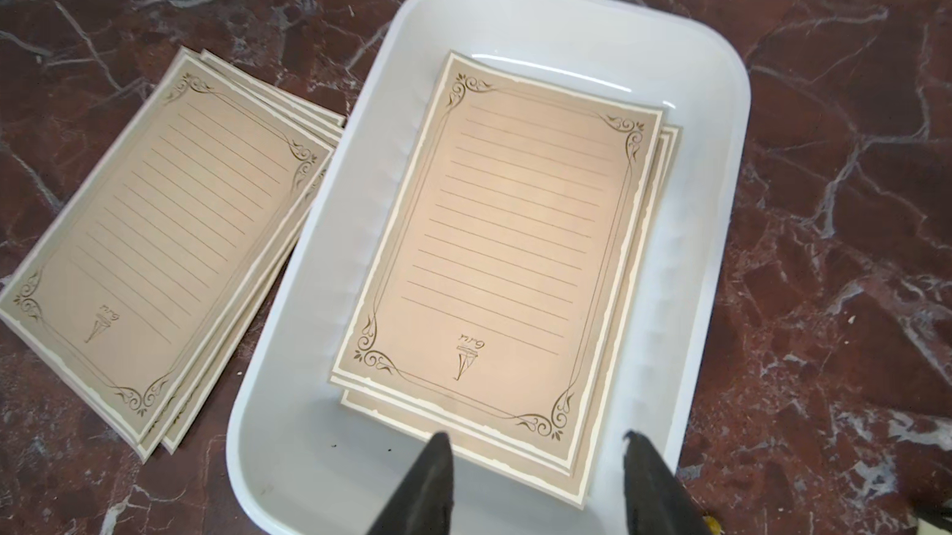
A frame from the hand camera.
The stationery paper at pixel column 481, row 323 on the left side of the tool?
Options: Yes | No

Yes

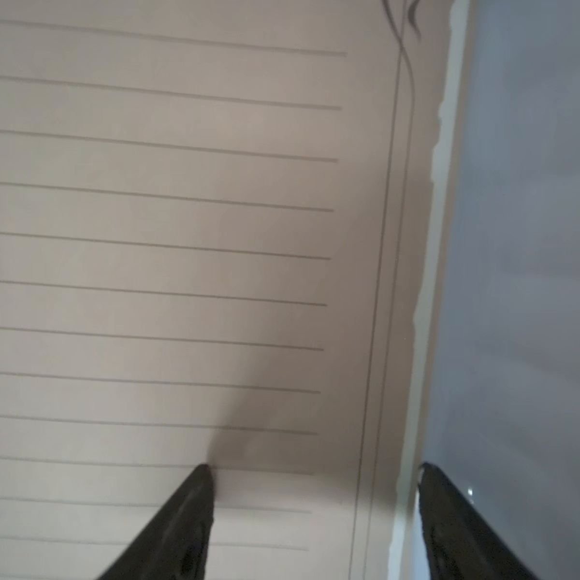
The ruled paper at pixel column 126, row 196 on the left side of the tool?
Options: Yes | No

Yes

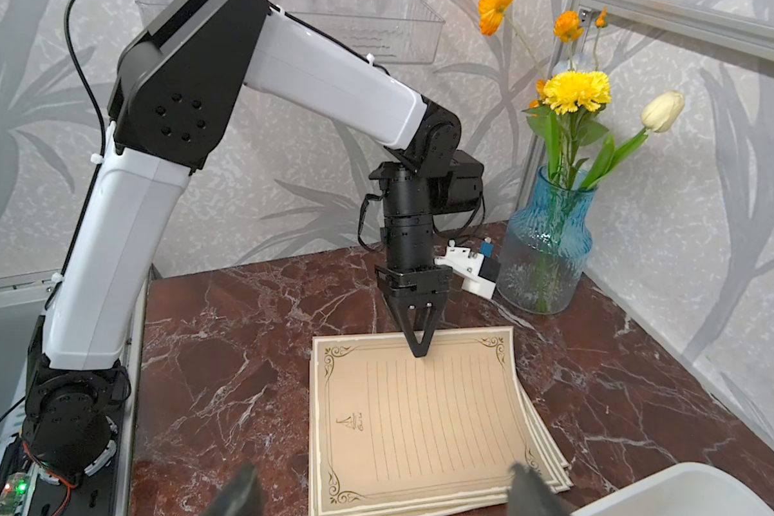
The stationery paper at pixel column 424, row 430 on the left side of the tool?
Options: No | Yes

No

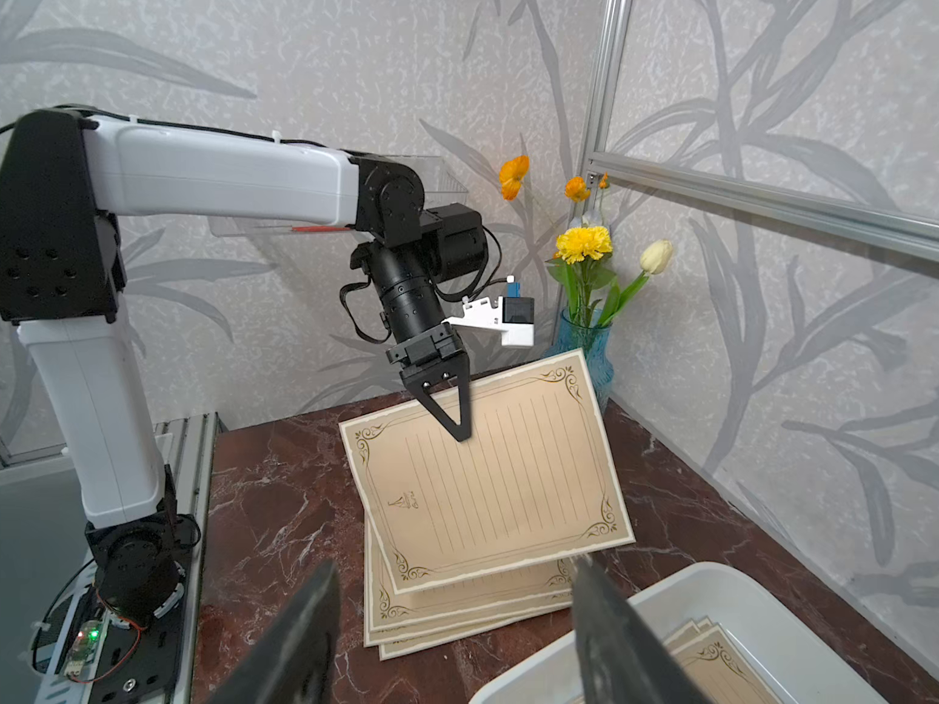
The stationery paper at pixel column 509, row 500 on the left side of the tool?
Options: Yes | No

No

